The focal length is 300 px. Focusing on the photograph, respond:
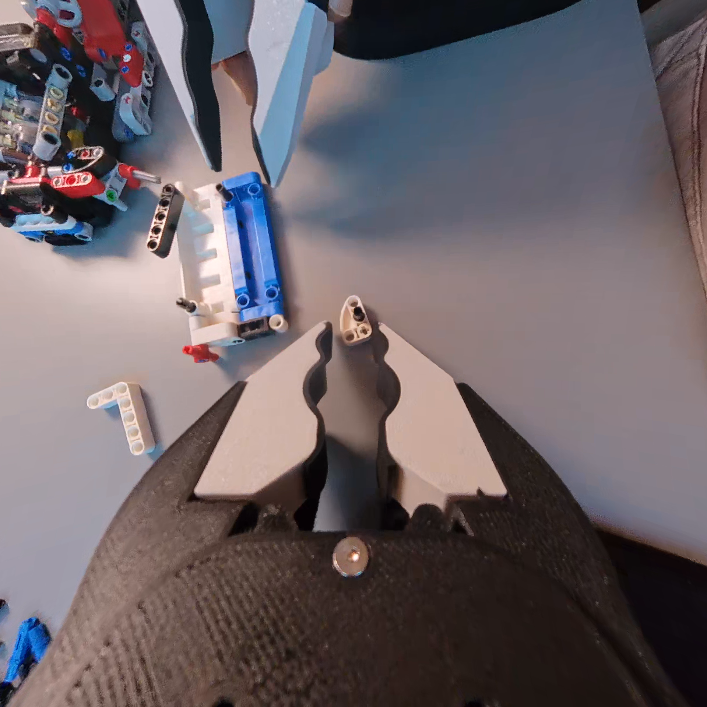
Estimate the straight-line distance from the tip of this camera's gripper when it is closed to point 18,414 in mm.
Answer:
194

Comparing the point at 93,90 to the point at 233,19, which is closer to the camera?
the point at 233,19

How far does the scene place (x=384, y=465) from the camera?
78 mm

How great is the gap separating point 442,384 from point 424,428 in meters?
0.021

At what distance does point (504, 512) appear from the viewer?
6.1 centimetres

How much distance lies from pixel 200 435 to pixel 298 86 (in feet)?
0.439

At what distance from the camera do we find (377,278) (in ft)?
0.531

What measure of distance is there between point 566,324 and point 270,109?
166mm

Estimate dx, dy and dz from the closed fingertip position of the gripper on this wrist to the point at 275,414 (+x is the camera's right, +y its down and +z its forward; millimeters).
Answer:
(-22, 31, -70)

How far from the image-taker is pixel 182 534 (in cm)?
5.6

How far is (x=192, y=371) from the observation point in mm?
162

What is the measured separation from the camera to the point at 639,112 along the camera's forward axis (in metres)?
0.163

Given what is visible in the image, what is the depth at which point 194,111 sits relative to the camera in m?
0.128

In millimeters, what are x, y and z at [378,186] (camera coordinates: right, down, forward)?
(15, -96, 171)

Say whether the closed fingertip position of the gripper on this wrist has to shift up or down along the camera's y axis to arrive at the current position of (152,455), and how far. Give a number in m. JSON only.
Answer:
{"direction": "down", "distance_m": 0.068}

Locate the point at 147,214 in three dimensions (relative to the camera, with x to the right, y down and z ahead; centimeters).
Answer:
(-12.6, -8.5, 18.2)

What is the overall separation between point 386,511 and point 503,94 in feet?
0.784

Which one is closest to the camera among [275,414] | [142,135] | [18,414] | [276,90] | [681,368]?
[275,414]

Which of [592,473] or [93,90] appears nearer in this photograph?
[592,473]

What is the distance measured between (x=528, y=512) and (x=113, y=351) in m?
0.206

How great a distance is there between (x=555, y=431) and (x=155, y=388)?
0.675 feet

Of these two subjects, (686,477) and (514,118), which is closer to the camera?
(686,477)

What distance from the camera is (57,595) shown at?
0.484ft

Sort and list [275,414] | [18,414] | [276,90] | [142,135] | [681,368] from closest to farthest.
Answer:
[275,414] → [276,90] → [681,368] → [18,414] → [142,135]

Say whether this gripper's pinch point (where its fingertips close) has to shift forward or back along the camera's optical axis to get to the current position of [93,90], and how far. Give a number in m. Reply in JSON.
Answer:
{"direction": "forward", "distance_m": 0.024}

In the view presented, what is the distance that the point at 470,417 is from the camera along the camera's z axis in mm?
83

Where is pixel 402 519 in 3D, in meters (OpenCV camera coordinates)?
(0.022, 0.075, 0.134)
